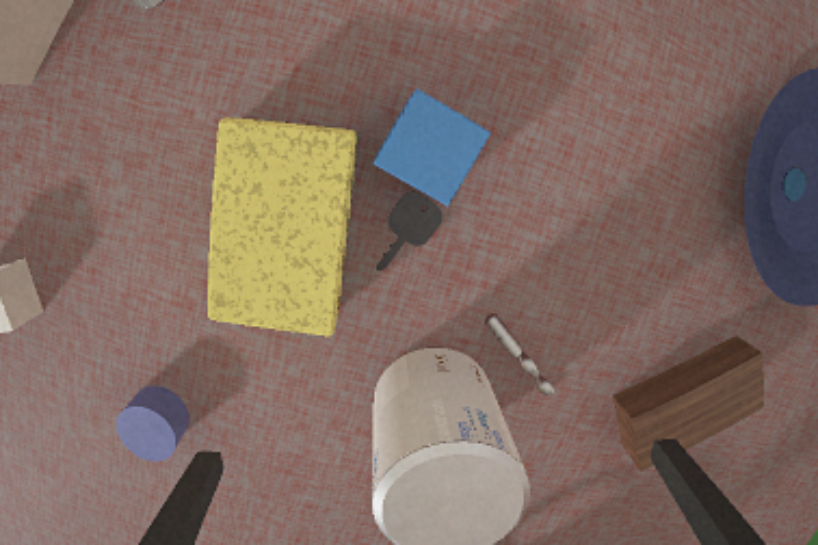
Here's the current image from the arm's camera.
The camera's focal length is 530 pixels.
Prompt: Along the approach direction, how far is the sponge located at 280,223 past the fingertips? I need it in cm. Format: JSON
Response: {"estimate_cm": 15.8}

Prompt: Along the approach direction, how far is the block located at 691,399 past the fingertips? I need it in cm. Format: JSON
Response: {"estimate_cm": 16.8}

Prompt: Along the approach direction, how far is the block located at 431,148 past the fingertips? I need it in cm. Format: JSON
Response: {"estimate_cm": 16.1}

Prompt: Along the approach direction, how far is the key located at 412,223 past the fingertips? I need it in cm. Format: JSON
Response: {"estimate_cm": 19.8}

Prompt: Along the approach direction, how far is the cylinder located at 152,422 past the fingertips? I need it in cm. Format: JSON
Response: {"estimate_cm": 16.1}

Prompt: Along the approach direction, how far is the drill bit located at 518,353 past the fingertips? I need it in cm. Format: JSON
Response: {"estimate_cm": 19.1}

